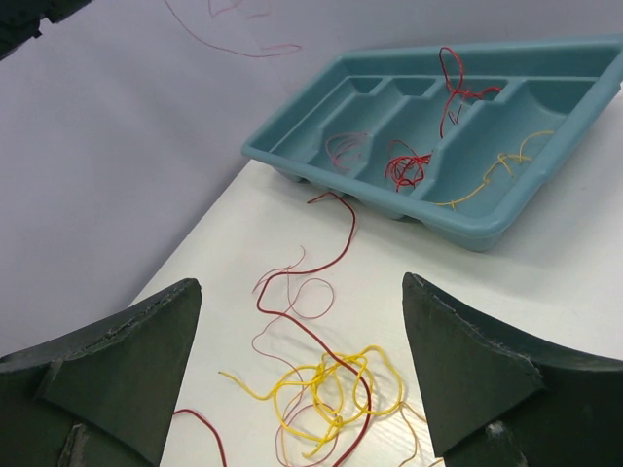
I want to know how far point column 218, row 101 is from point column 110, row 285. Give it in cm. I'd say 43.4 centimetres.
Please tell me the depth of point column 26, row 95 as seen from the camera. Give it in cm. Roughly 59.5 centimetres from the viewpoint.
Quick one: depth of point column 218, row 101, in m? That's 0.821 metres.
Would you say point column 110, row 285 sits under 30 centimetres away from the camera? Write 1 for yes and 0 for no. 0
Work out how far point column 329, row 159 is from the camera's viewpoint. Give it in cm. 65.3 centimetres from the camera.
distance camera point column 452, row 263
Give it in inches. Its depth is about 17.2 inches.
